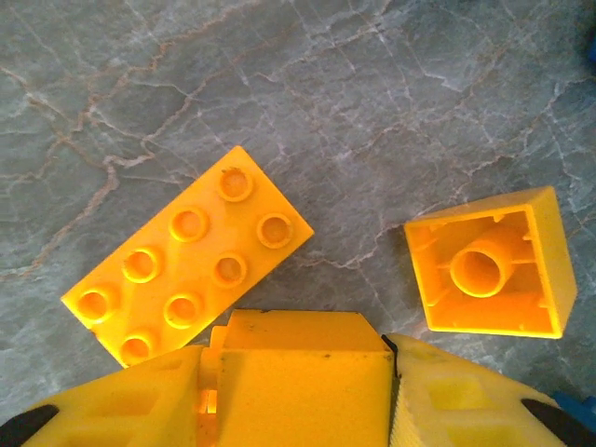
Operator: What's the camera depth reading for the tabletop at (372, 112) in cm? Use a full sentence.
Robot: Judging by eye, the tabletop at (372, 112) is 10.9 centimetres from the camera.
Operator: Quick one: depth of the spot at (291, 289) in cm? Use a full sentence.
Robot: The range from the camera to the spot at (291, 289) is 11.0 centimetres.
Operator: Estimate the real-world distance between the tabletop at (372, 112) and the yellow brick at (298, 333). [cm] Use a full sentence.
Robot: Measured point to point, the tabletop at (372, 112) and the yellow brick at (298, 333) are 6.7 centimetres apart.
